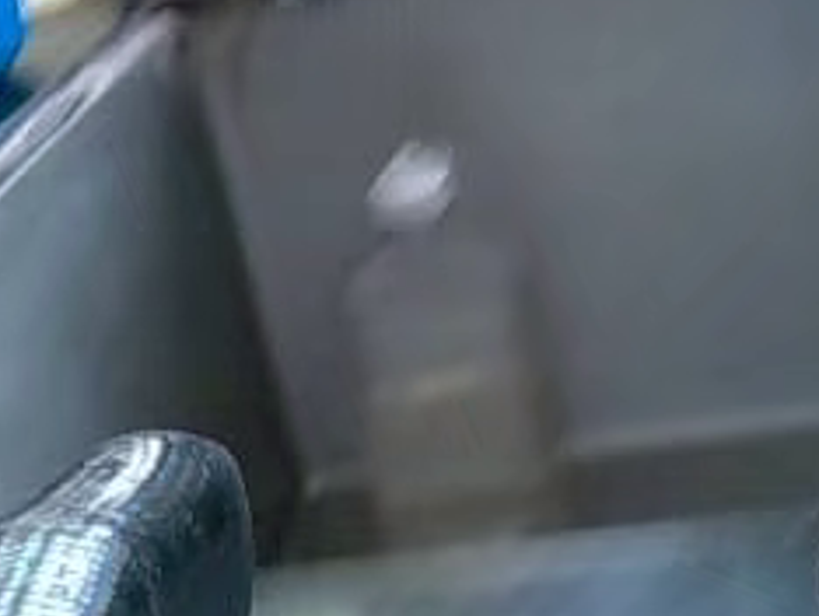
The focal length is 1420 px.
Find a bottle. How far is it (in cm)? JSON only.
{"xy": [460, 442], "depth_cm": 54.4}
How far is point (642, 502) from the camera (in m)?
0.587
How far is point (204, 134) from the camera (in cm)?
55.5
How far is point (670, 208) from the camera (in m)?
0.571
